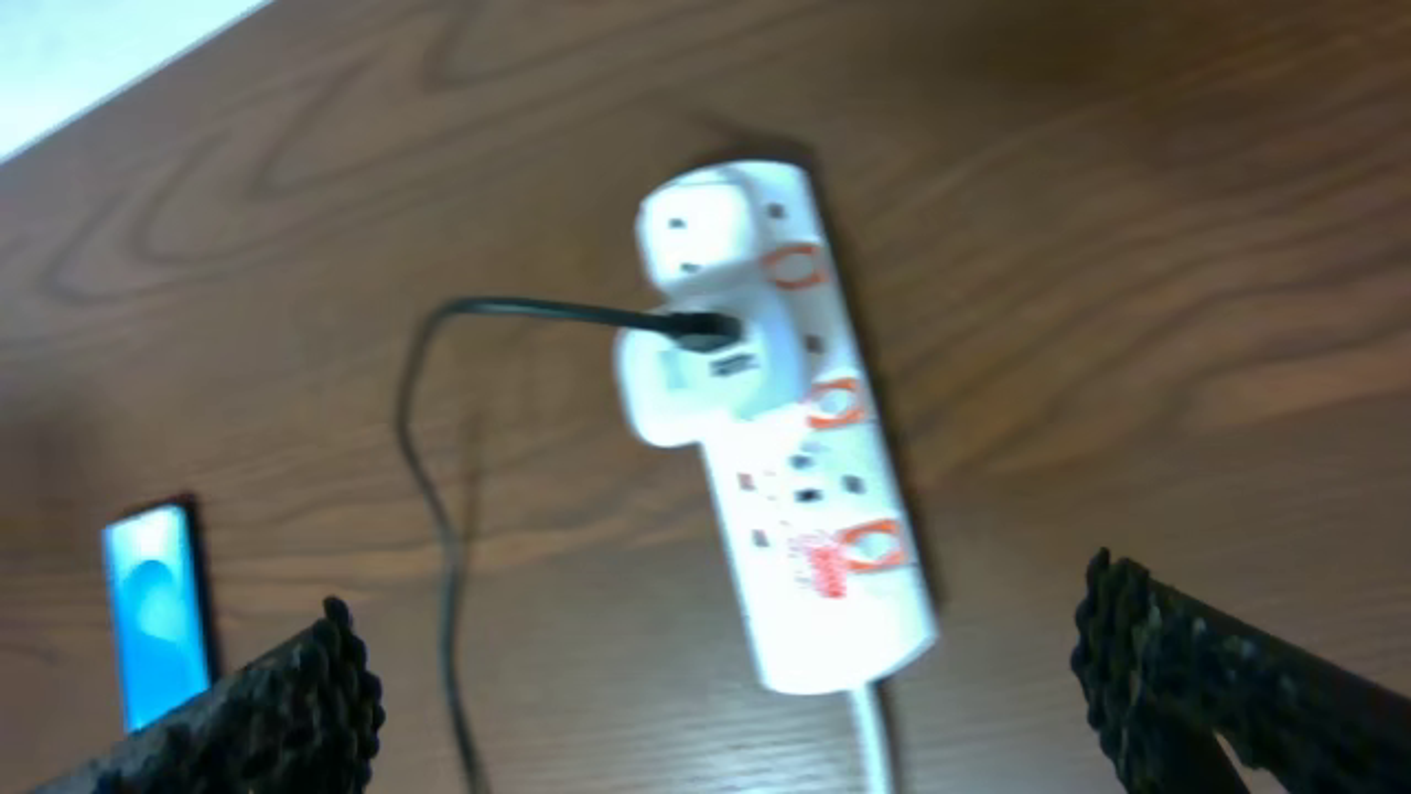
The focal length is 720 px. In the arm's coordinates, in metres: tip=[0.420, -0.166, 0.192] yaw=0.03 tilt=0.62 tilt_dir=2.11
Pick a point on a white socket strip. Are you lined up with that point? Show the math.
White socket strip: pixel (825, 565)
Going straight down, the gripper lands at: (859, 538)
Error right in the image ≈ -0.012 m
Error up in the image ≈ -0.011 m
Image right, in the arm's axes = (cos(yaw), sin(yaw)) = (cos(0.03), sin(0.03)) = (1.000, 0.030)
Image up, in the arm's axes = (-sin(yaw), cos(yaw)) = (-0.030, 1.000)
Move = error right × image right + error up × image up = -0.012 × (1.000, 0.030) + (-0.011) × (-0.030, 1.000) = (-0.012, -0.011) m
New position = tip + move = (0.420, -0.166) + (-0.012, -0.011) = (0.408, -0.177) m
Distance to move = √((-0.012)² + (-0.011)²) = 0.016 m
Lined up (within 0.02 m)? 0.016 < 0.02, so yes
